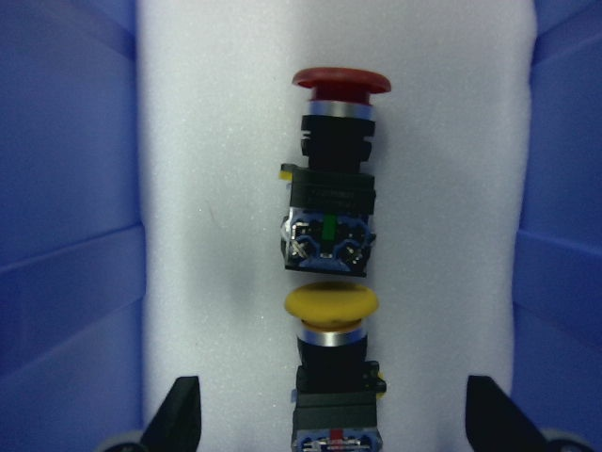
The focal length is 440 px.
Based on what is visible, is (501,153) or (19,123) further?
(501,153)

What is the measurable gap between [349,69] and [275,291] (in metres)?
0.102

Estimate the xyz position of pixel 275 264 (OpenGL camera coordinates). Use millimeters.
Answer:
(-13, -17, -200)

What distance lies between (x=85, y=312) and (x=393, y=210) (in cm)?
13.0

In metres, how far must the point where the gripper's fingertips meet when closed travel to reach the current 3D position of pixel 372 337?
0.048

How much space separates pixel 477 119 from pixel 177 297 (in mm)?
156

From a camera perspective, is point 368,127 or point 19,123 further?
point 368,127

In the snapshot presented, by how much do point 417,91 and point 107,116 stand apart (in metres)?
0.128

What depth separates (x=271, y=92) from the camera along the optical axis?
192 millimetres

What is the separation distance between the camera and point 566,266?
6.26 inches

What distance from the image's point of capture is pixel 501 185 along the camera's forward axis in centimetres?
19.3

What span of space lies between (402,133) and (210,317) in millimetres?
121

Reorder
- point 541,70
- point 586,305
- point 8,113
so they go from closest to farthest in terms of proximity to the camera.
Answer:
point 8,113, point 586,305, point 541,70

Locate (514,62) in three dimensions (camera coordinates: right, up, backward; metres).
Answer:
(0.091, 0.071, -0.187)

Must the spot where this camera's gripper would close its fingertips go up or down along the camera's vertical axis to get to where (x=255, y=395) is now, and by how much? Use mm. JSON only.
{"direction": "down", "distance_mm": 22}

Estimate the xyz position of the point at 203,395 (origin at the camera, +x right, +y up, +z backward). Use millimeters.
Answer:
(-47, -80, -207)

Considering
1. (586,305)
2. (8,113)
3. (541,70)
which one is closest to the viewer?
(8,113)

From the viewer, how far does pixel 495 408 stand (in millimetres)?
124

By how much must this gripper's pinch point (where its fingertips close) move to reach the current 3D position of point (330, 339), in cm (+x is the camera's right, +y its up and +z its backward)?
(-0.2, 1.3, -1.3)

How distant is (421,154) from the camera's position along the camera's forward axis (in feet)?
0.634

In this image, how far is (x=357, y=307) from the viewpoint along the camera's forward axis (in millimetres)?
176

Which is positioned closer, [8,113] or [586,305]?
[8,113]

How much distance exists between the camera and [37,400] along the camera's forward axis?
0.127 m

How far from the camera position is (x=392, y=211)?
196 mm

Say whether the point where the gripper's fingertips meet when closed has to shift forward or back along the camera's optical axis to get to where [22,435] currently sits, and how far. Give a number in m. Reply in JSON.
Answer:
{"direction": "back", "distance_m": 0.039}

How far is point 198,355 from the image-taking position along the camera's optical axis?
0.672 feet

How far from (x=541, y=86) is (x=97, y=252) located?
187 millimetres
